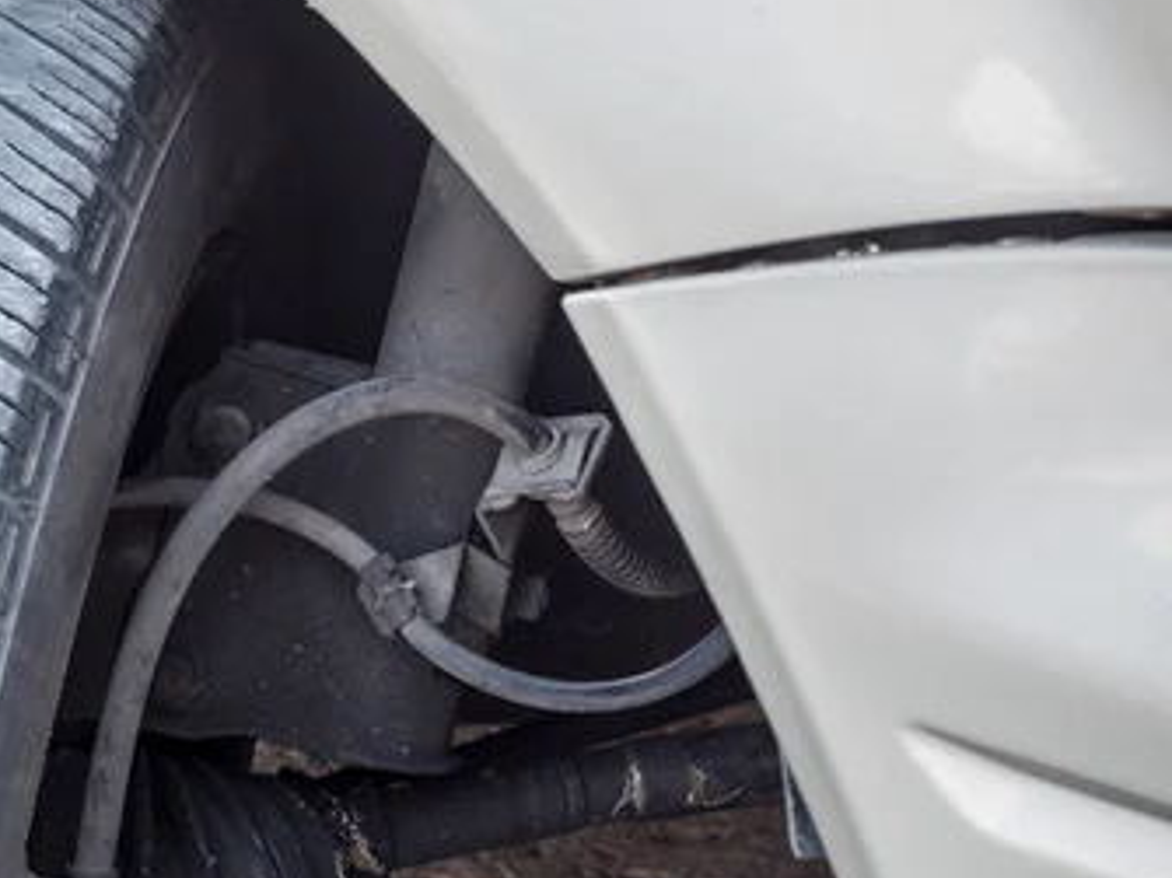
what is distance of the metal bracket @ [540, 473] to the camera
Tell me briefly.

Around 137 cm.

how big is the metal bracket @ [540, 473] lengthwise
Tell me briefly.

Probably 6 cm.

